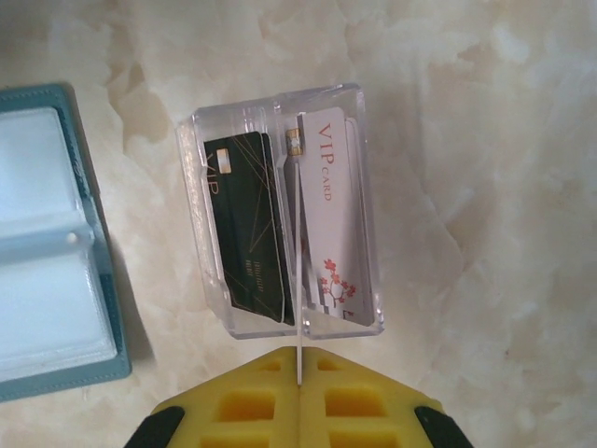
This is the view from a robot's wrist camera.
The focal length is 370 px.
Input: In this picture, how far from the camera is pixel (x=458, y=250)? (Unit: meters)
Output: 0.221 m.
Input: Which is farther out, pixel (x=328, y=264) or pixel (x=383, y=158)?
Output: Pixel (x=383, y=158).
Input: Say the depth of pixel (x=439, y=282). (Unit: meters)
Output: 0.223 m.
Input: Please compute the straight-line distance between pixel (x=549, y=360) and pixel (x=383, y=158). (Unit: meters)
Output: 0.177 m.
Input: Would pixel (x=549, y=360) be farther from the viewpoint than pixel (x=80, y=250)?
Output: Yes.
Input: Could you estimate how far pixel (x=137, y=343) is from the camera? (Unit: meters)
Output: 0.212 m.
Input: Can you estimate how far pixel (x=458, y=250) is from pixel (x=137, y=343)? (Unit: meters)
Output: 0.198 m.
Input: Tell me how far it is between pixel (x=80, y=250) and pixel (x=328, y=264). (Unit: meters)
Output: 0.129 m.
